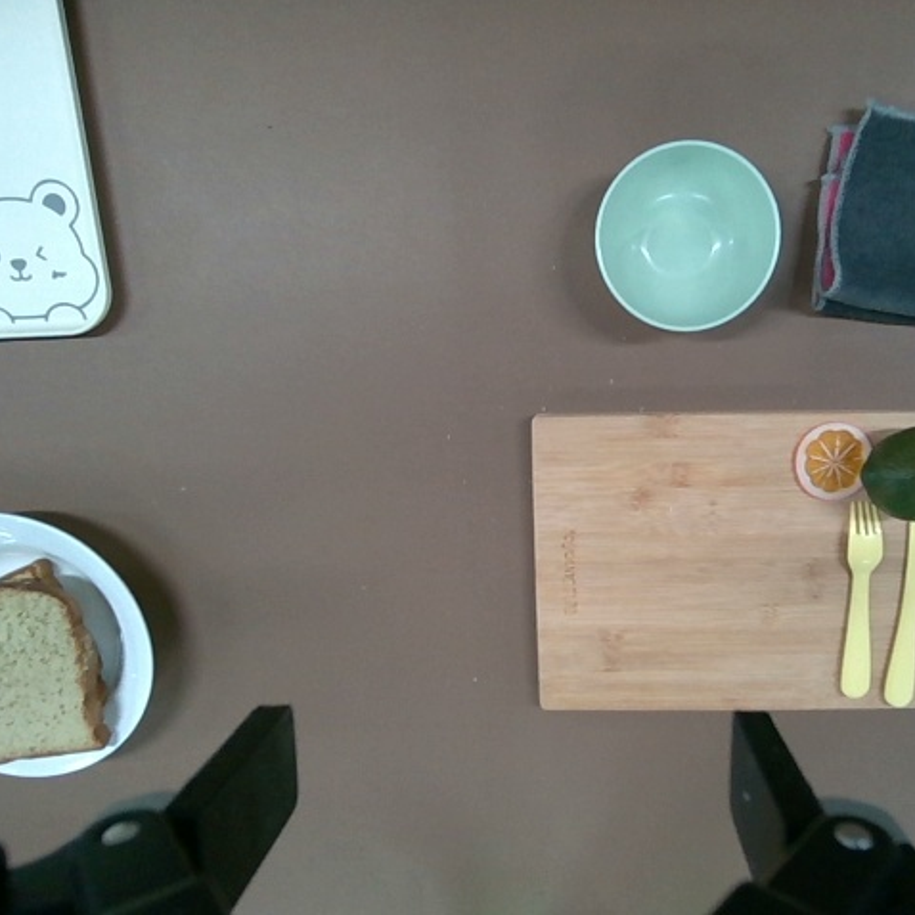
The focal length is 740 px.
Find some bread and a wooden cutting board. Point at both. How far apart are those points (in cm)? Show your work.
Bread: at (25, 661), depth ≈ 55.8 cm
Wooden cutting board: at (693, 579), depth ≈ 57.2 cm
Offset across the image ≈ 51.3 cm
Depth offset = 57.2 − 55.8 = 1.4 cm
Total distance = √(offset across the image² + depth offset²) = √(51.3² + 1.4²) = 51.3 cm
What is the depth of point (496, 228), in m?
0.54
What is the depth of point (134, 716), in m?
0.59
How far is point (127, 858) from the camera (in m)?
0.10
